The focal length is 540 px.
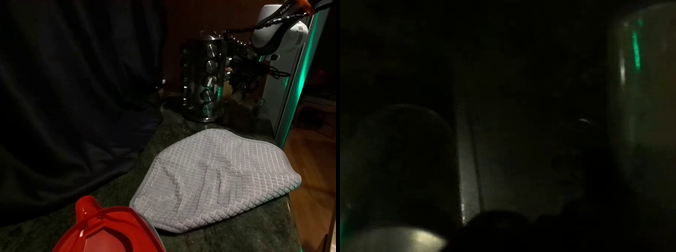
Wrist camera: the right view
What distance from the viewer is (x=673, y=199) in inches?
5.20

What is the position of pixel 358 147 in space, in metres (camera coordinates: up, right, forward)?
(-0.008, -0.059, 0.227)

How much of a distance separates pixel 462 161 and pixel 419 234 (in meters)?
0.092

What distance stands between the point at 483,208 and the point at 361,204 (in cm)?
9.9

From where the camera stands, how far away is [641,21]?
138mm

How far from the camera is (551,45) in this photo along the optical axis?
23.5 cm

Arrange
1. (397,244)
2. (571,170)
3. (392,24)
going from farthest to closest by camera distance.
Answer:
(571,170)
(392,24)
(397,244)

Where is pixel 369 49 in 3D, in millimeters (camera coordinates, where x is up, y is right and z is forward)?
(30, -54, 227)

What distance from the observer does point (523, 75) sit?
9.43 inches

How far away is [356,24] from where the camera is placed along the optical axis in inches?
8.75

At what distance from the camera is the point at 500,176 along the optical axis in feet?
0.855

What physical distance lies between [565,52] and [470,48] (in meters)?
0.041

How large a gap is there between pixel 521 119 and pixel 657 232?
123 mm

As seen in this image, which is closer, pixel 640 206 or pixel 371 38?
pixel 640 206

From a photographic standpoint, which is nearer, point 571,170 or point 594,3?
point 594,3

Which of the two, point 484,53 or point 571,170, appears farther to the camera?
point 571,170

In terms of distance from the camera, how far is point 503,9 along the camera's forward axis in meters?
0.226

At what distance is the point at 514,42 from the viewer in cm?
23.3

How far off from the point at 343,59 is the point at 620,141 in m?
0.131

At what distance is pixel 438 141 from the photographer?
226 millimetres

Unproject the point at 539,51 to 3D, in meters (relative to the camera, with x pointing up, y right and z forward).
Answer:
(0.032, 0.014, 0.236)

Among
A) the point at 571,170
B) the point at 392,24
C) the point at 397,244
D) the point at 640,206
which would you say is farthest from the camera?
the point at 571,170

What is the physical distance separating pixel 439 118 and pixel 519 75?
0.129 feet
